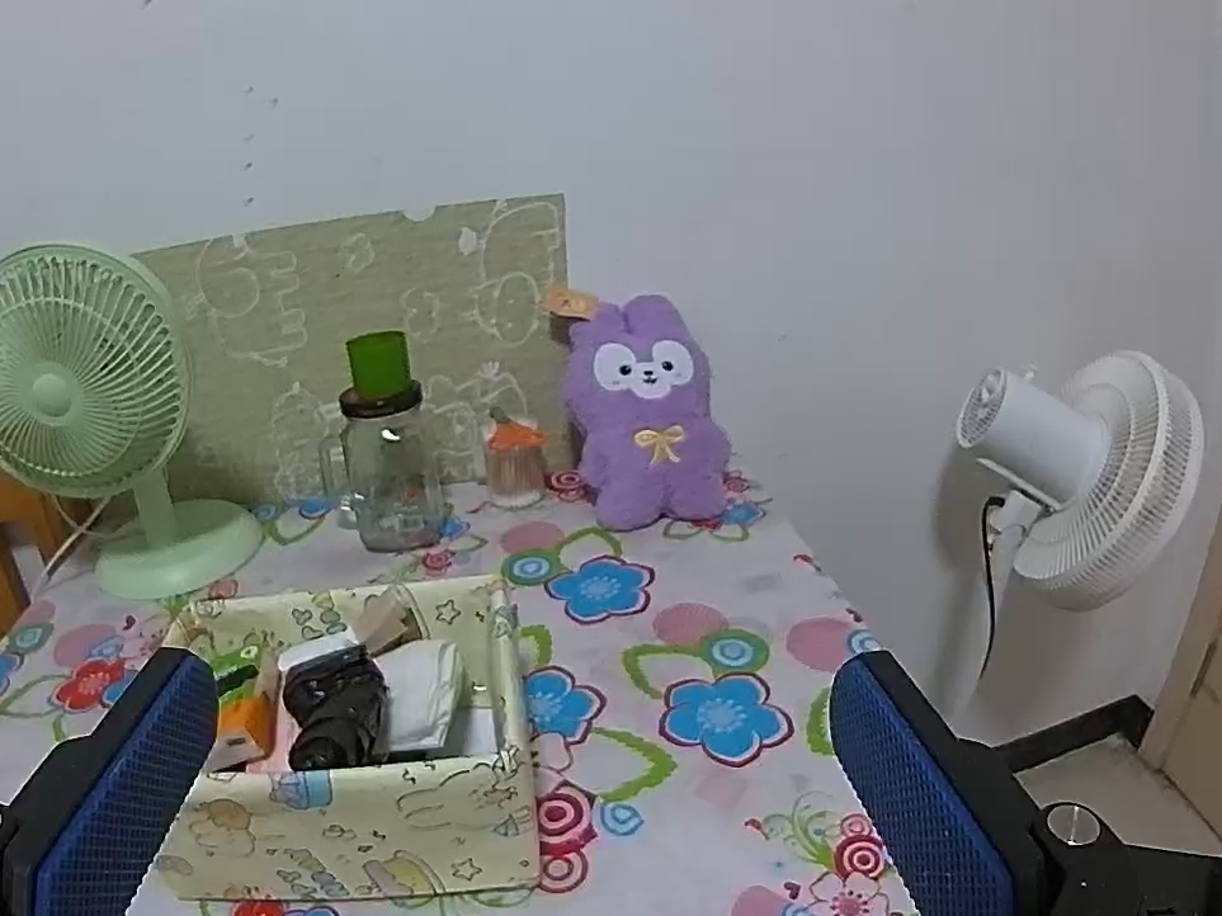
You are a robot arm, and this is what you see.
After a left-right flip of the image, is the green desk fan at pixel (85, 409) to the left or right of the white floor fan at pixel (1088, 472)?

Right.

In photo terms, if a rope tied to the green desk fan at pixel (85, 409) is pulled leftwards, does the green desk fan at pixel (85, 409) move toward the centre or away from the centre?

Away from the centre.

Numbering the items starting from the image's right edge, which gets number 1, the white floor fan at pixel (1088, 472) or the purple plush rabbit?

The white floor fan.

